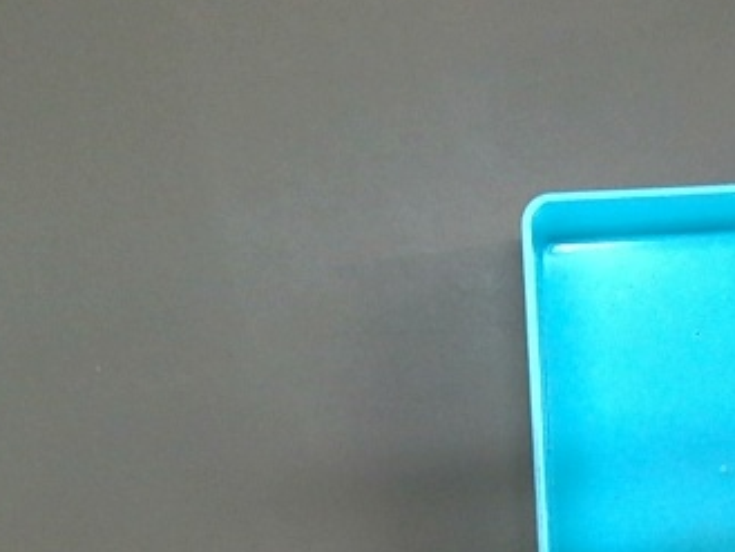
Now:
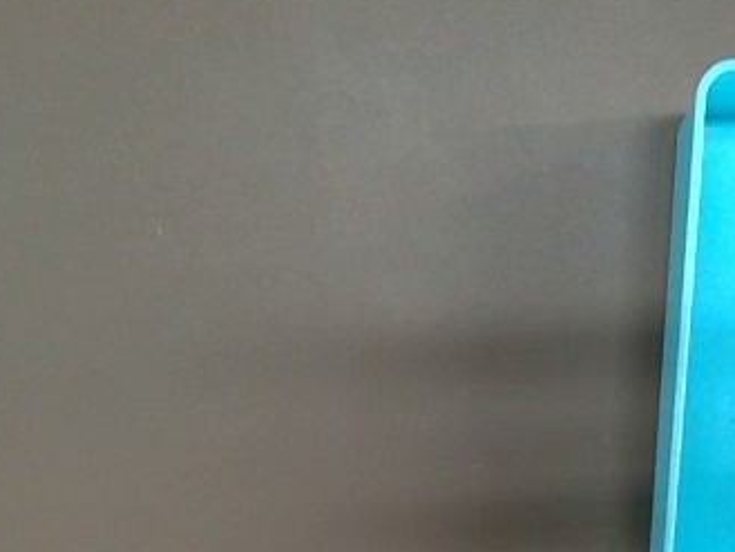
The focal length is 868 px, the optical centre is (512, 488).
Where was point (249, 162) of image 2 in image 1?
[172, 304]
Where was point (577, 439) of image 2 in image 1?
[478, 525]
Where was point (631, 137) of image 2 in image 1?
[498, 260]
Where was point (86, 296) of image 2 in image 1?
[36, 428]
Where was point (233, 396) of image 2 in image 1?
[168, 508]
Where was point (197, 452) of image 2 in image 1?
out of view
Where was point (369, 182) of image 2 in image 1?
[276, 314]
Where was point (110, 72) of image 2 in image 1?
[52, 239]
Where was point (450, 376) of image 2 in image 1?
[359, 477]
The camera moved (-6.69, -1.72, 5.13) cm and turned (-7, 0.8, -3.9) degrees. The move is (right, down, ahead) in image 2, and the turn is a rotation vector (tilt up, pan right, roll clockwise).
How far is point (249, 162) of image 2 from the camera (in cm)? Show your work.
Same point in image 1: (172, 304)
Lens distortion: small
Without the rotation = (172, 304) rotated by (7, -0.8, 3.9) degrees = (163, 164)
Parallax in x = 163 - 249 = -86 px
Pixels from centre = 163 - 512 = -349 px
Depth = (focal length * move right - pixels from centre * move ahead) / parallax = (868 * (-6.69) - (-349) * 5.13) / (-86) = (-5806.92 - (-1790.37)) / (-86) = -4016.55 / (-86) = 46.7 cm
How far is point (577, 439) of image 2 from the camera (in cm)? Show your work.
Same point in image 1: (478, 525)
Lens distortion: small
Without the rotation = (478, 525) rotated by (7, -0.8, 3.9) degrees = (467, 416)
Parallax in x = 467 - 577 = -110 px
Pixels from centre = 467 - 512 = -45 px
Depth = (focal length * move right - pixels from centre * move ahead) / parallax = (868 * (-6.69) - (-45) * 5.13) / (-110) = (-5806.92 - (-230.85)) / (-110) = -5576.07 / (-110) = 50.7 cm
